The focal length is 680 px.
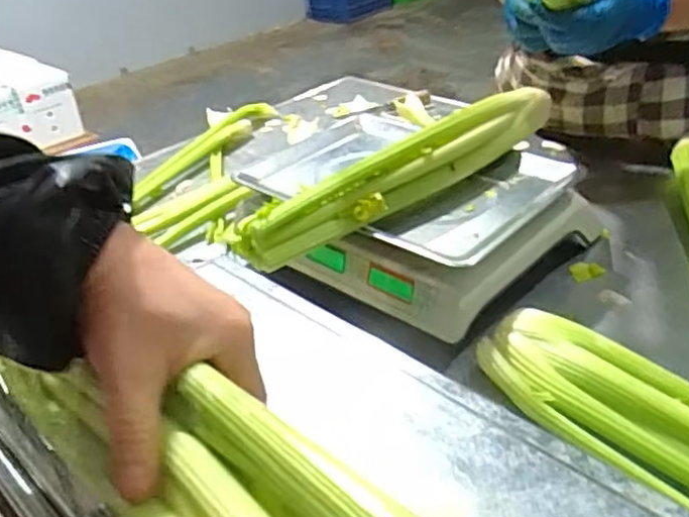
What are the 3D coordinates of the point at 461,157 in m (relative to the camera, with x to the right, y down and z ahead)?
(0.126, -0.109, 0.728)

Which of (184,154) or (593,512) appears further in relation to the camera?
(184,154)

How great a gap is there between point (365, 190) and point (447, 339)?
0.165 metres

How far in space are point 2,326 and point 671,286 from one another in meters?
0.661

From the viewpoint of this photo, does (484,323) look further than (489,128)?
No

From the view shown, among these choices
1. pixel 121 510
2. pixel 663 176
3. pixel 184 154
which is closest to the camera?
pixel 121 510

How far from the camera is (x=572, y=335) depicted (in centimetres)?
58.5

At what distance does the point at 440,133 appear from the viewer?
27.87 inches

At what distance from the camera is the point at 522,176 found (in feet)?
2.455

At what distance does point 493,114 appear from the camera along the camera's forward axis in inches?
29.88

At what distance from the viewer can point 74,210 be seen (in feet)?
0.929

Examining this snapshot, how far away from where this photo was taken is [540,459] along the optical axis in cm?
34.0

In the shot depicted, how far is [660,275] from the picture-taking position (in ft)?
2.469

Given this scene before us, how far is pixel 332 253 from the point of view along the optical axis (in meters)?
0.707

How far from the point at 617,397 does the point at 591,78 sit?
1.793 feet

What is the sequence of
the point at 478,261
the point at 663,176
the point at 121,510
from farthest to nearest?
the point at 663,176 > the point at 478,261 > the point at 121,510

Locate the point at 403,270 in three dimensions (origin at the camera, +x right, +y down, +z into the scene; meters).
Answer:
(0.057, 0.011, 0.653)

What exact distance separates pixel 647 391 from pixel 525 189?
0.267 metres

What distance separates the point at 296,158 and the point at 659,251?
44.7cm

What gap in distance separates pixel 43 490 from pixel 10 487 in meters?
0.022

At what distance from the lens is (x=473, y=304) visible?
622 mm

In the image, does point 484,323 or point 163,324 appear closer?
point 163,324

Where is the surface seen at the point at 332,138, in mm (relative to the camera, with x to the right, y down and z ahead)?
(-16, -155, 878)
